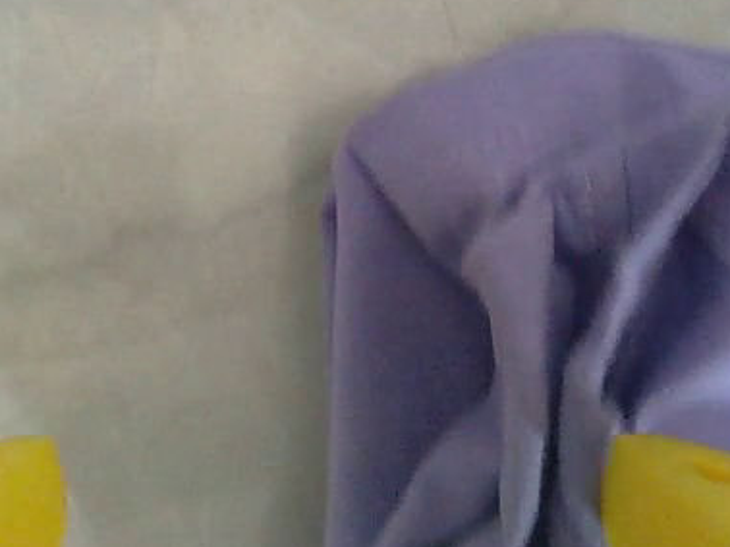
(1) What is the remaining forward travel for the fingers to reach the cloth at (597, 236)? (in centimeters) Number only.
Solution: 3.5
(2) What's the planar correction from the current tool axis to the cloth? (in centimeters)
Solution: right 4.1, then up 1.4
